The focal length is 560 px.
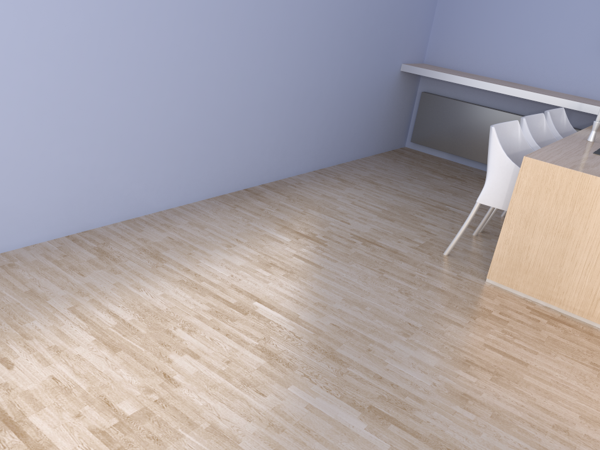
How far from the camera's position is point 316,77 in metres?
4.09

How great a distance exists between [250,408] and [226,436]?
15 centimetres

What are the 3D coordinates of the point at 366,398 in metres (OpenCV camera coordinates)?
(0.24, 0.63, 2.02)

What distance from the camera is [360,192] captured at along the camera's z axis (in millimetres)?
4160

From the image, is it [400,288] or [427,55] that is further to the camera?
[427,55]

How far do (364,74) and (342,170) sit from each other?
812 millimetres

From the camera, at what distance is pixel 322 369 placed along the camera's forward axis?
214cm

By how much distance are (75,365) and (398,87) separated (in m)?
4.04

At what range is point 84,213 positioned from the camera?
2.88 meters

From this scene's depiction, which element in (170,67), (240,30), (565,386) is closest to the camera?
(565,386)

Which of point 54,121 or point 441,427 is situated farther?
point 54,121

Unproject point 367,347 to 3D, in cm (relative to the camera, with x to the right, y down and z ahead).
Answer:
(28, 51, 232)

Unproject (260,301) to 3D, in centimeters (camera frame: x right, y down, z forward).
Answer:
(-18, 35, 253)

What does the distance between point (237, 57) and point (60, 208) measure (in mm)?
1376

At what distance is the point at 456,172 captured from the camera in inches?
201

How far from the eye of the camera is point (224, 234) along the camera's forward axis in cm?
314

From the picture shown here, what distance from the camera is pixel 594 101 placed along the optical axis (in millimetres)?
4511

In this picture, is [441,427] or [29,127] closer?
[441,427]

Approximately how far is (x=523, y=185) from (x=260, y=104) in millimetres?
1746

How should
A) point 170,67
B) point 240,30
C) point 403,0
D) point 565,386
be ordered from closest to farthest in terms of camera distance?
point 565,386 < point 170,67 < point 240,30 < point 403,0

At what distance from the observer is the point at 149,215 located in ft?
10.6

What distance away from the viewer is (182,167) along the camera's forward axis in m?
3.33

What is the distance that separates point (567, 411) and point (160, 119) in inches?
94.1
